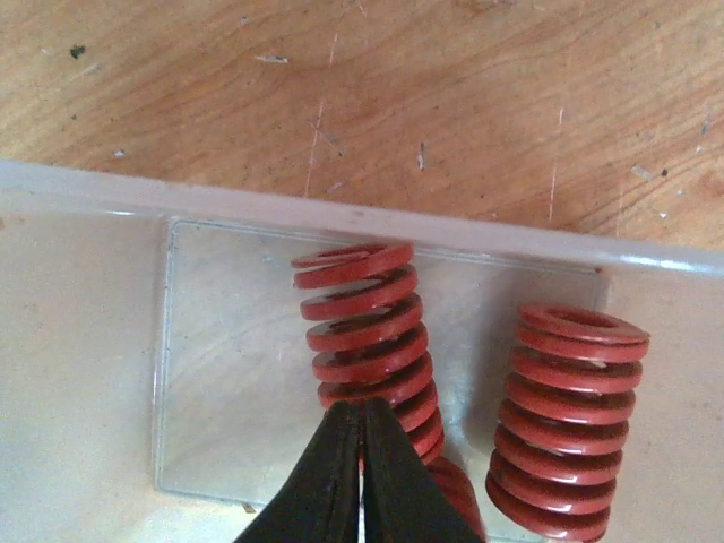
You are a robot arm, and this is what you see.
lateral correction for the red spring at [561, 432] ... right
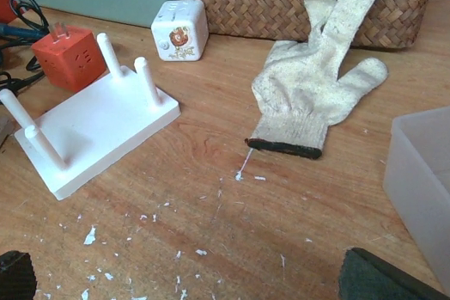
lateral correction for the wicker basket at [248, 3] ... right
